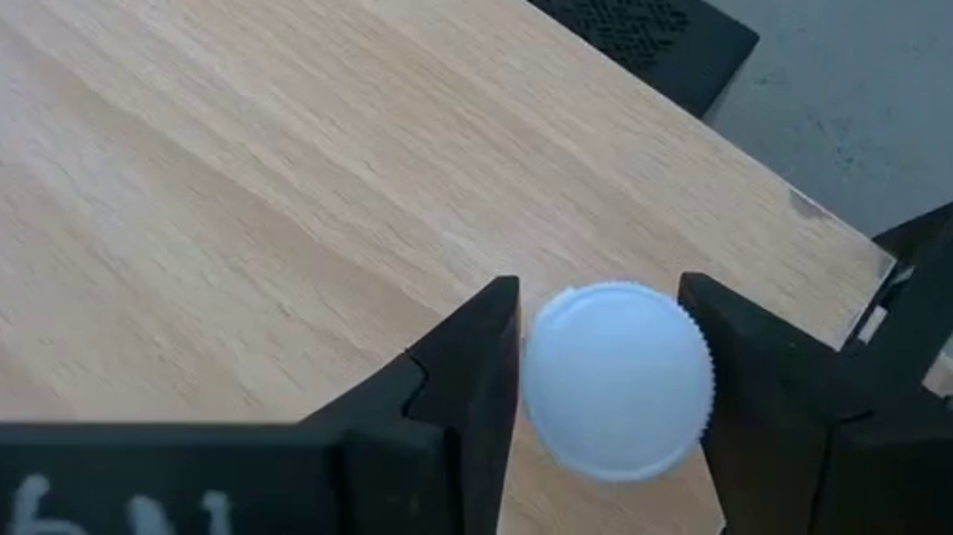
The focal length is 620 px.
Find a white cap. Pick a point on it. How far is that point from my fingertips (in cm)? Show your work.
Where the fingertips would meet: at (603, 301), depth ≈ 10.9 cm
White cap: at (616, 367), depth ≈ 8.1 cm
Forward = object depth - fingertip depth = 8.1 - 10.9 = -2.8 cm
Right of the fingertips ≈ -0.1 cm
Down from the fingertips ≈ 0.4 cm
Total distance = √(forward² + right² + down²) = √((-2.8)² + (-0.1)² + 0.4²) = 2.8 cm
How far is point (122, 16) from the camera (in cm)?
17.3
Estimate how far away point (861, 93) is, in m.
1.25
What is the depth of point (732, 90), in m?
1.26
